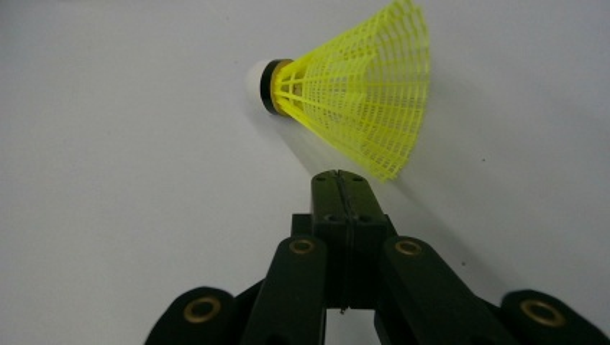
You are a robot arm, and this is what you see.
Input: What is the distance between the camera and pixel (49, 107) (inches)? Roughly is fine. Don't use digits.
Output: Eight inches.
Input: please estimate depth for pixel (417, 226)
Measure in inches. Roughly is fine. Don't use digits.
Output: Five inches.
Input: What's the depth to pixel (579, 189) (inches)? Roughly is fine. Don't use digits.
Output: Five inches.
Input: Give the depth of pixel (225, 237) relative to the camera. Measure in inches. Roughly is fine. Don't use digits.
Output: Six inches.
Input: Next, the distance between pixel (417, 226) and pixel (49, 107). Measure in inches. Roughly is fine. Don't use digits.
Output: Nine inches.
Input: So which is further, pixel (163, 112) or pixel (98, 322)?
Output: Pixel (163, 112).
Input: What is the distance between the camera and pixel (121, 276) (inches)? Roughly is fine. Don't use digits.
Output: Six inches.
